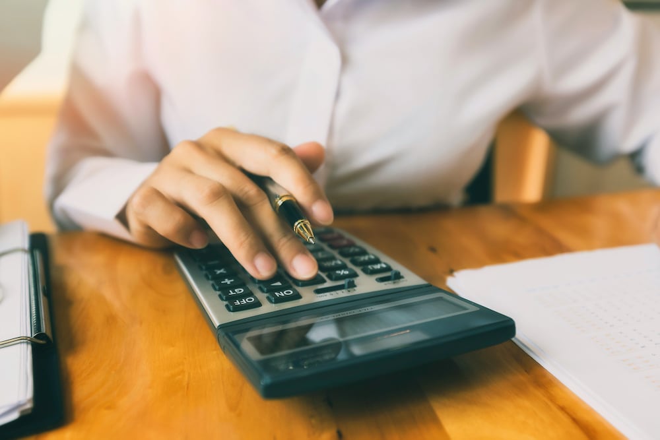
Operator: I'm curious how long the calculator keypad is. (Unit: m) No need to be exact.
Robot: 0.13 m
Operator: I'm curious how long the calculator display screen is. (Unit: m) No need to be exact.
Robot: 0.11 m
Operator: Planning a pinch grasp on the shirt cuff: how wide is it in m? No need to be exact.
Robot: 0.09 m
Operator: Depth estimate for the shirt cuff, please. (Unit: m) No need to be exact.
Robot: 0.52 m
